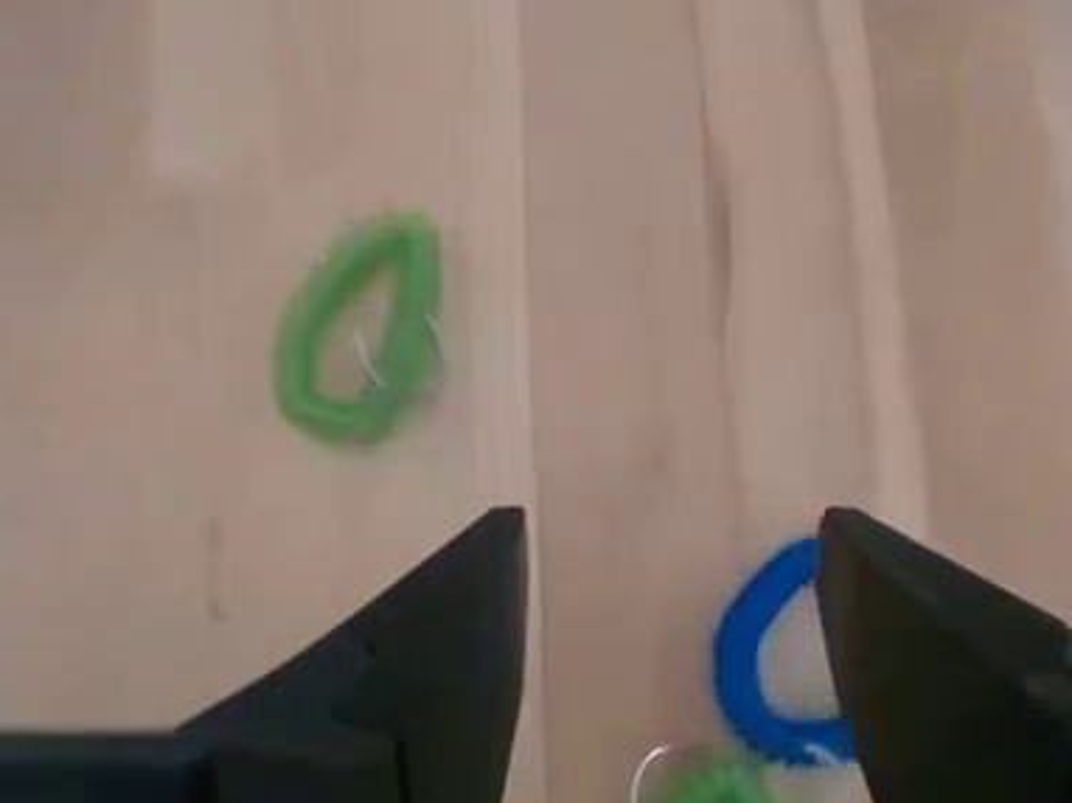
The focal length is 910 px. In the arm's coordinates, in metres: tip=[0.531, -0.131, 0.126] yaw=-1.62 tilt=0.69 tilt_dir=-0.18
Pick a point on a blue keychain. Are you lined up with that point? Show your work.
Blue keychain: pixel (792, 739)
Where the gripper would land if lowered straight down: (564, 641)
Offset right in the picture ≈ 0.054 m
Offset up in the picture ≈ -0.022 m
Picture right, in the arm's axes = (cos(yaw), sin(yaw)) = (cos(-1.62), sin(-1.62)) = (-0.049, -0.999)
Picture up, in the arm's axes = (-sin(yaw), cos(yaw)) = (0.999, -0.049)
Move = offset right * picture right + offset up * picture up = 0.054 * (-0.049, -0.999) + (-0.022) * (0.999, -0.049) = (-0.025, -0.053) m
Target = tip + move = (0.531, -0.131) + (-0.025, -0.053) = (0.506, -0.184) m
Distance to move = sqrt((-0.025)^2 + (-0.053)^2) = 0.059 m
Lined up (within 0.02 m)? 0.059 >= 0.02, so no
